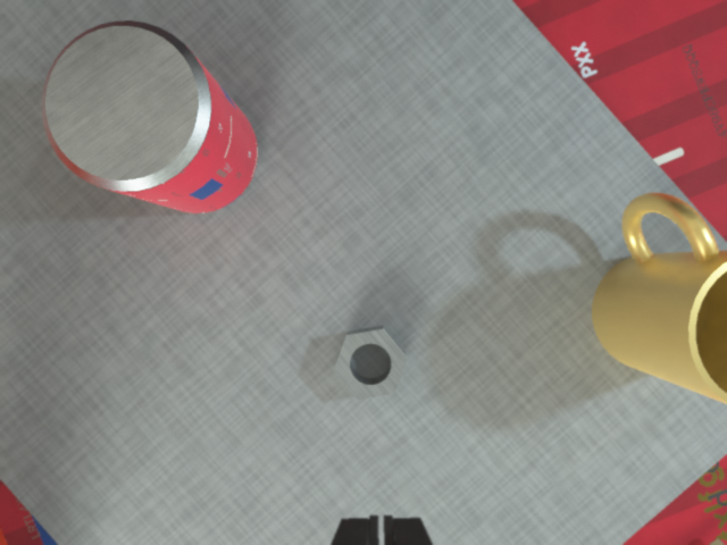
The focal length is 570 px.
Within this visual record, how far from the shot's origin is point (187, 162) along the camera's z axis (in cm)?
24.5

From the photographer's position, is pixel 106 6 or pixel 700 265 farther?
pixel 106 6

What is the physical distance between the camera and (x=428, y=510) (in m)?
0.352

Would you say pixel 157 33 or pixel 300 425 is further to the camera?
pixel 300 425

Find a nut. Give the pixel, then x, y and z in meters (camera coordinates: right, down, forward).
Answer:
(377,383), at (0.008, 0.065, 0.333)

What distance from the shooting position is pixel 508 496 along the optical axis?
0.351m

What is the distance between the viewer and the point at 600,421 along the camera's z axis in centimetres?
35.0

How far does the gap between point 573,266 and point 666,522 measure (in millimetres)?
170

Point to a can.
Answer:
(147, 119)

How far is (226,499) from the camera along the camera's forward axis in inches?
13.92

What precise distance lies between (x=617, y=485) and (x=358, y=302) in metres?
0.196

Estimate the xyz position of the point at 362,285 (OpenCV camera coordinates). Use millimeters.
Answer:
(0, 8, 351)

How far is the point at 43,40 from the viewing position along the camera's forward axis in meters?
0.352

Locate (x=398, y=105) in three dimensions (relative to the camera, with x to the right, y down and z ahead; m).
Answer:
(0.021, -0.104, 0.349)

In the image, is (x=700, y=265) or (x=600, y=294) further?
(x=600, y=294)

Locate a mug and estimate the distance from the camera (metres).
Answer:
[667,302], 0.264 metres

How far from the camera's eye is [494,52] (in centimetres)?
34.8

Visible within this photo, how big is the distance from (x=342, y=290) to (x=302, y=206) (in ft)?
0.189

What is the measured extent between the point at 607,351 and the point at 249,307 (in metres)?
0.223

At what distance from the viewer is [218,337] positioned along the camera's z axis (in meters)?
0.352
